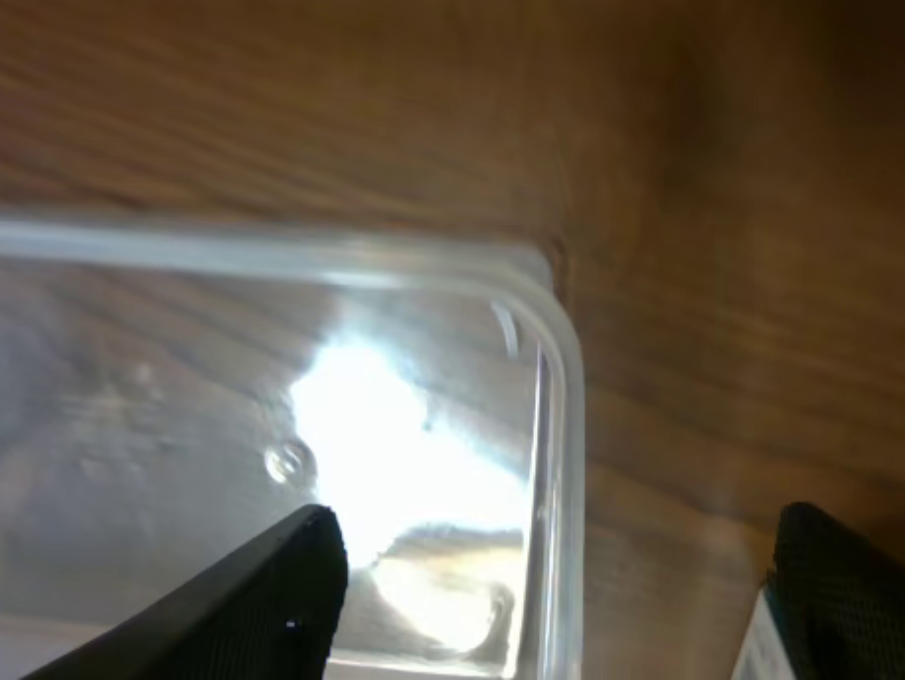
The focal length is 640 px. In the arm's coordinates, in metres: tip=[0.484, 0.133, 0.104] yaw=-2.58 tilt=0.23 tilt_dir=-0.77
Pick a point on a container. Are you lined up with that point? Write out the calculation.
Container: pixel (190, 380)
Where the gripper would land: (568, 361)
Gap right in the image ≈ -0.127 m
Gap up in the image ≈ -0.011 m
Image right, in the arm's axes = (cos(yaw), sin(yaw)) = (cos(-2.58), sin(-2.58)) = (-0.846, -0.533)
Image up, in the arm's axes = (-sin(yaw), cos(yaw)) = (0.533, -0.846)
Move = gap right × image right + gap up × image up = -0.127 × (-0.846, -0.533) + (-0.011) × (0.533, -0.846) = (0.102, 0.077) m
New position = tip + move = (0.484, 0.133) + (0.102, 0.077) = (0.586, 0.210) m
Distance to move = √(0.102² + 0.077²) = 0.128 m
Lined up (within 0.02 m)? 0.128 ≥ 0.02, so no
